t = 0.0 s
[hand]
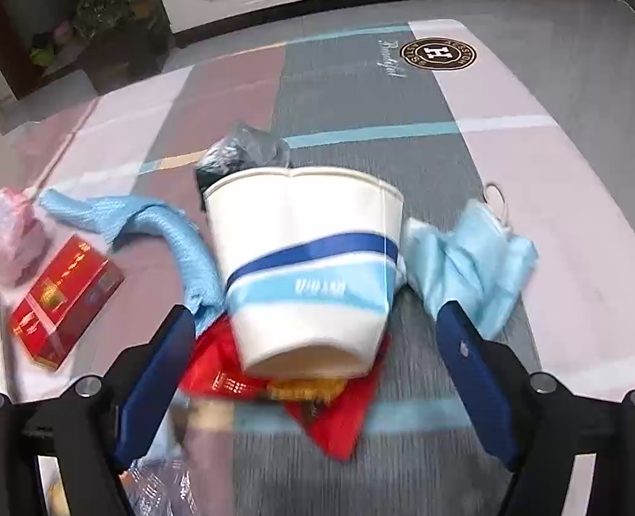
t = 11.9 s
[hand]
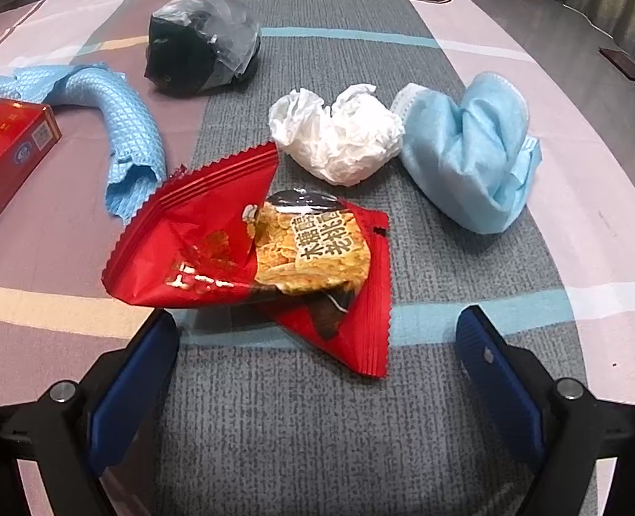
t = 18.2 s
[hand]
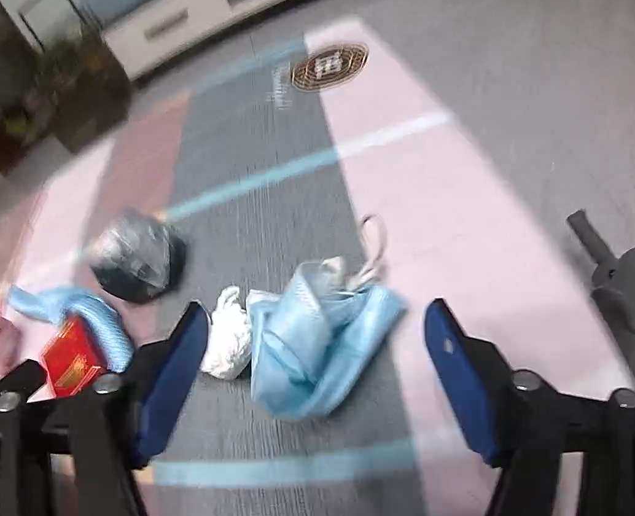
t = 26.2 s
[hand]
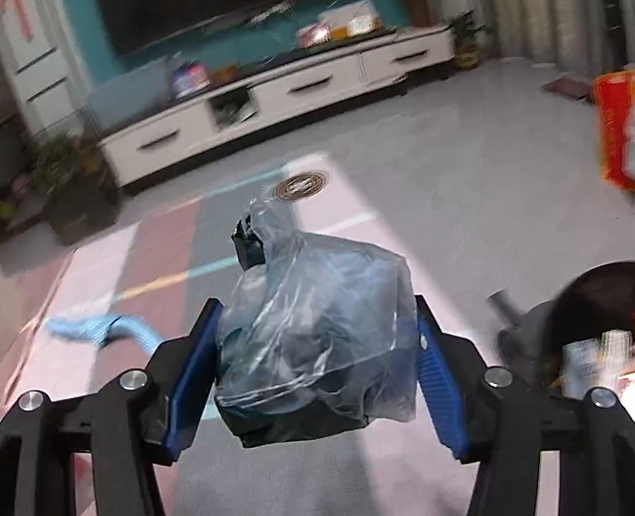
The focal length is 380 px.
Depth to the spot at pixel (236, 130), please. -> The spot at pixel (236, 130) sits about 1880 mm away.
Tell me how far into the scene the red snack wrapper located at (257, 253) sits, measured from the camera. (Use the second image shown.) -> I'd say 106 mm.
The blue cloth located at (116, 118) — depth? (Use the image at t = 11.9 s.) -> Approximately 151 mm.
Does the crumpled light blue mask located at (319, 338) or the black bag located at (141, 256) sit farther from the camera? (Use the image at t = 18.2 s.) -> The black bag is the more distant one.
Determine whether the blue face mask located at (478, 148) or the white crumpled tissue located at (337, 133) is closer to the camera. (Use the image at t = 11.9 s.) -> The blue face mask is closest.
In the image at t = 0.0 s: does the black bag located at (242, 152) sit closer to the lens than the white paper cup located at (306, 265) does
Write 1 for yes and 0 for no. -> 0
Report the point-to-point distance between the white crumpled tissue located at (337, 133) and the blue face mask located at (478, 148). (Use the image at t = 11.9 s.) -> 54 mm or so.
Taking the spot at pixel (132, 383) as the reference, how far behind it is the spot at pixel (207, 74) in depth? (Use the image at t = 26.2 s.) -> The spot at pixel (207, 74) is 1720 mm farther back.
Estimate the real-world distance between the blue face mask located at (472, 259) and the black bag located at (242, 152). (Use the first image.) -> I'd say 152 mm.
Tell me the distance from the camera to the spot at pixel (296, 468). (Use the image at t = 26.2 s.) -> Around 249 mm.
